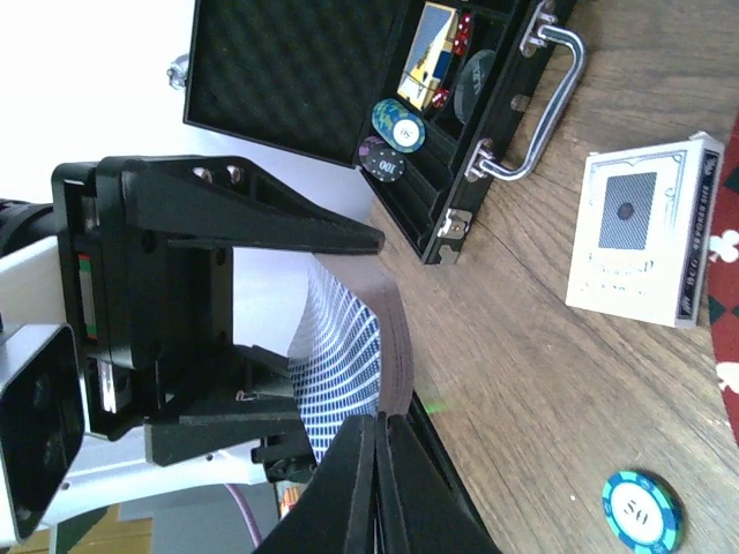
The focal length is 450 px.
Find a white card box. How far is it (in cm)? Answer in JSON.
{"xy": [642, 231], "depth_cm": 22.8}
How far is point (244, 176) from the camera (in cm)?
17.2
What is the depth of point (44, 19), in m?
0.445
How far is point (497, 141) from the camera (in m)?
0.347
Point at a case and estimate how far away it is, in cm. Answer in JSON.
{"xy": [291, 75], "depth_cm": 50.2}
